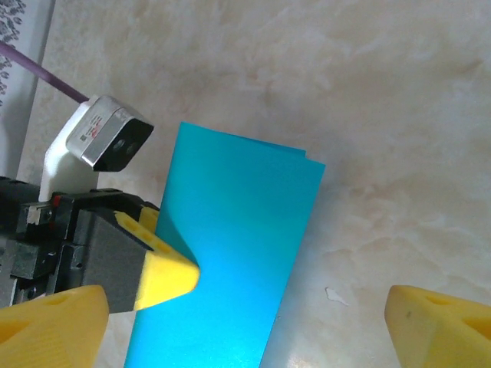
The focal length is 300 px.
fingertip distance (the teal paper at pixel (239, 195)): 9.1cm
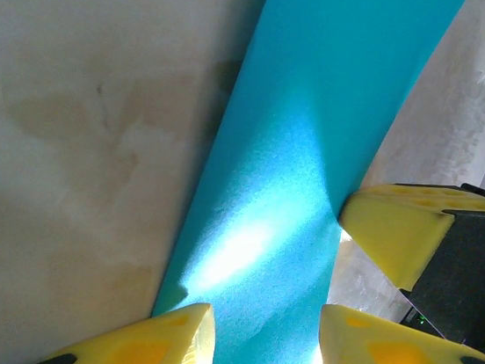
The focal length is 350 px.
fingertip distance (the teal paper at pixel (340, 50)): 7.8cm
